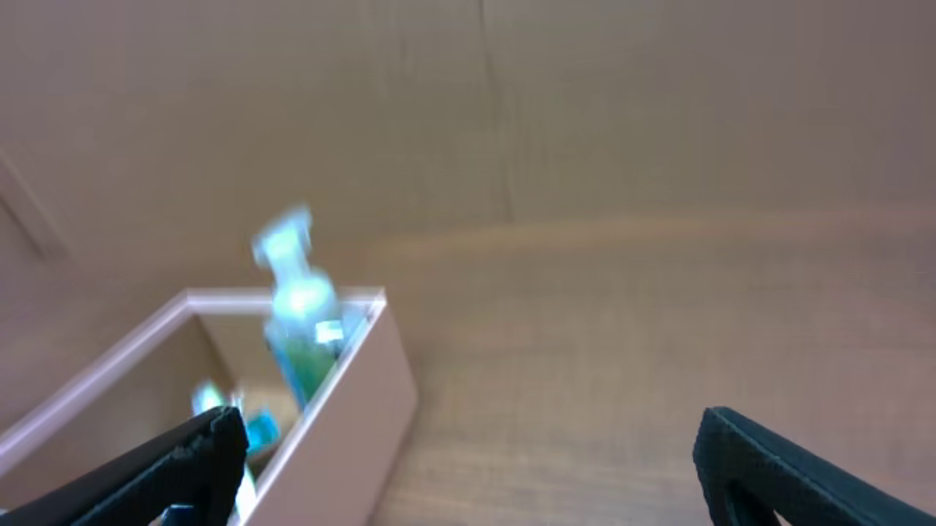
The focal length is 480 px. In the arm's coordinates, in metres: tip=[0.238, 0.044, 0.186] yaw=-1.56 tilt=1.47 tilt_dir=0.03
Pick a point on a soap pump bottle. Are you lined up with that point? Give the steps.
Soap pump bottle: pixel (303, 329)
Going straight down, the gripper lands: below the image
Error right in the image ≈ -0.125 m
Error up in the image ≈ 0.182 m
Image right, in the arm's axes = (cos(yaw), sin(yaw)) = (cos(-1.56), sin(-1.56)) = (0.011, -1.000)
Image up, in the arm's axes = (-sin(yaw), cos(yaw)) = (1.000, 0.011)
Move = error right * image right + error up * image up = -0.125 * (0.011, -1.000) + 0.182 * (1.000, 0.011) = (0.181, 0.127) m
Target = tip + move = (0.238, 0.044) + (0.181, 0.127) = (0.419, 0.171) m
Length of the move = sqrt(0.181^2 + 0.127^2) = 0.221 m
Lined up (within 0.02 m)? 0.221 >= 0.02, so no
